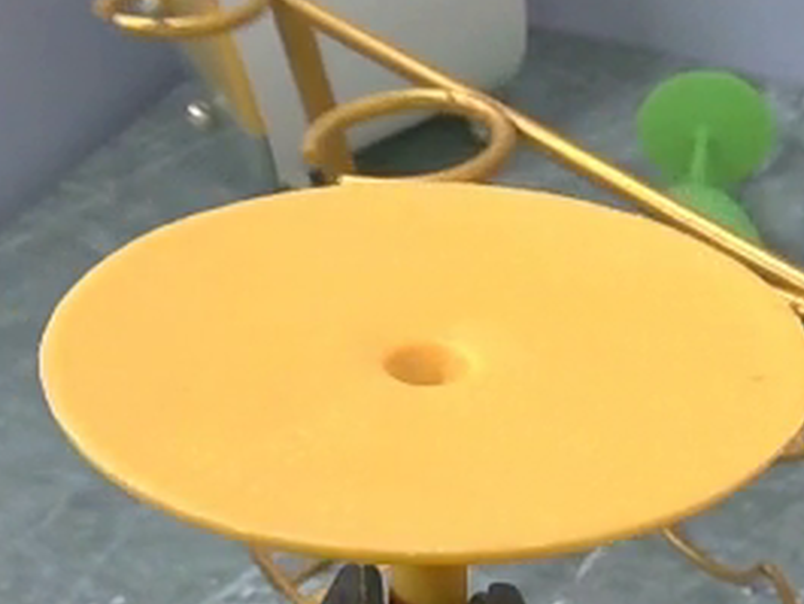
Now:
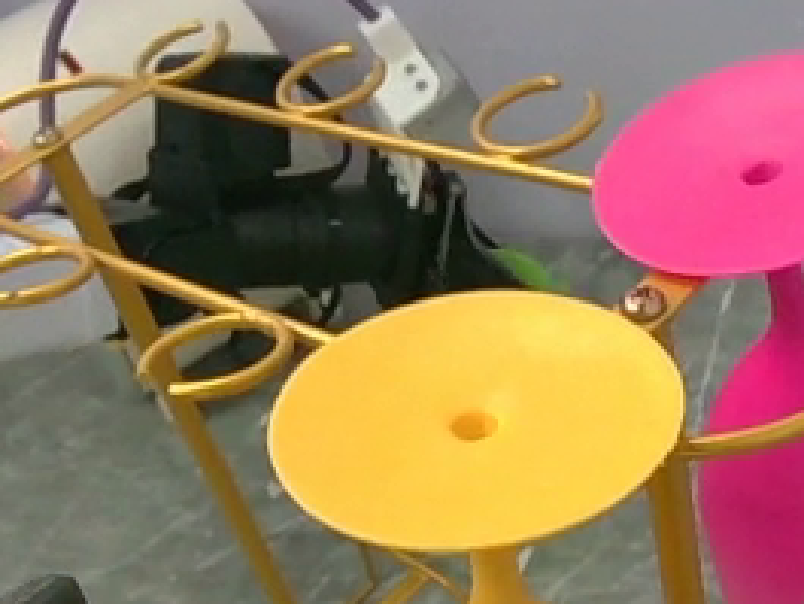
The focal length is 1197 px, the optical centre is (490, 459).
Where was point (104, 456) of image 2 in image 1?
hidden
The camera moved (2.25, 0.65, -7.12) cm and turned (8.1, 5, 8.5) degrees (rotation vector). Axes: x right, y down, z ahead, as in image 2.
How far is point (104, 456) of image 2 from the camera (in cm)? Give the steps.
In image 1: hidden, so can't triangulate
Estimated depth ≈ 80.4 cm
